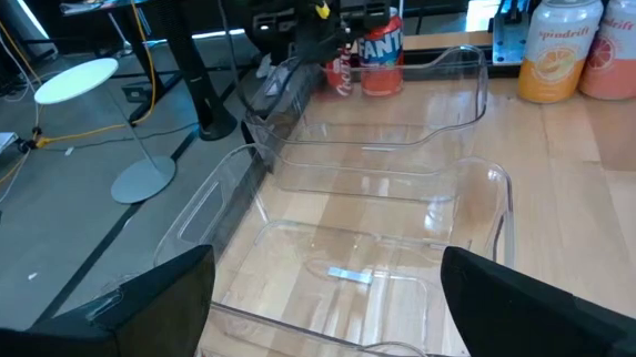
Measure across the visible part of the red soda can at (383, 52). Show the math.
Physical span ≈ 6.4 cm
Edges: (359, 52), (402, 52)
Span in pixels = 402 - 359 = 43 px
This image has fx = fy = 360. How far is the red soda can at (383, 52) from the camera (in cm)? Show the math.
Depth = focal length · physical span / span in pixels = 360 · 6.4 / 43 = 53.6 cm
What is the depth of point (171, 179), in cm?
203.4
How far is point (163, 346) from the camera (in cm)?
7.7
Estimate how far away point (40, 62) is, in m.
4.165
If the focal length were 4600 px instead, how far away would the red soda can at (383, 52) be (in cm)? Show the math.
Depth = focal length · physical span / span in pixels = 4600 · 6.4 / 43 = 684.7 cm
